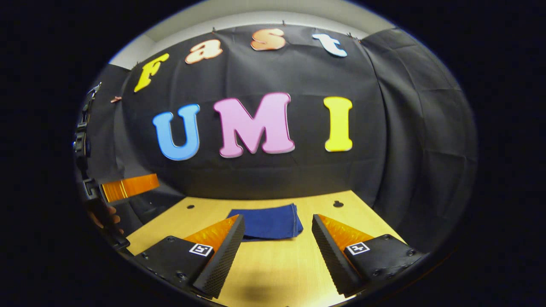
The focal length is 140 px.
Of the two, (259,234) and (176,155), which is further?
(176,155)

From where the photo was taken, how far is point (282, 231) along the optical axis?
0.441m

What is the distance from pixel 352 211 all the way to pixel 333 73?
2.550 feet

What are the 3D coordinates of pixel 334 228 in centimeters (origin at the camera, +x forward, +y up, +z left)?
(9.8, -7.3, -5.4)

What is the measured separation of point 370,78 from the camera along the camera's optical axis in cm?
53.6

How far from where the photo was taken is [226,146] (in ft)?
2.036

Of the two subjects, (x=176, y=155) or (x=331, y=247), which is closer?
(x=331, y=247)

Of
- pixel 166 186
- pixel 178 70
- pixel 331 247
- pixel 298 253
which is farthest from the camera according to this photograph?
pixel 166 186

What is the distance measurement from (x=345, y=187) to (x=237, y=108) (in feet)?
2.418

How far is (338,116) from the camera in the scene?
0.588 m

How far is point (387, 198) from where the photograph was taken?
1.975 ft

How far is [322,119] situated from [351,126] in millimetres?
169

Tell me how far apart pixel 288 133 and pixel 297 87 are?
0.834 feet

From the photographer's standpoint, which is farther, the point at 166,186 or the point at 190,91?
the point at 166,186

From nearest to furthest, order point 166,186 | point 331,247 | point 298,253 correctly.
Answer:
point 331,247
point 298,253
point 166,186

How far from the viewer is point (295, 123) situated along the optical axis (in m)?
0.593

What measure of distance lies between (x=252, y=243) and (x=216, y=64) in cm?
93.4

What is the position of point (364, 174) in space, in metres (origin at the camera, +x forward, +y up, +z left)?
(0.661, -0.114, -0.523)

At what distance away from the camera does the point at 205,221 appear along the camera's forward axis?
22.31 inches

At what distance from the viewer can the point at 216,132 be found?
1.985 ft

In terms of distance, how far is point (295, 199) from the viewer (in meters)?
0.713

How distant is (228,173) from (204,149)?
18.4cm

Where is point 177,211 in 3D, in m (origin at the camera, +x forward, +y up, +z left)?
(0.643, -0.393, 0.615)
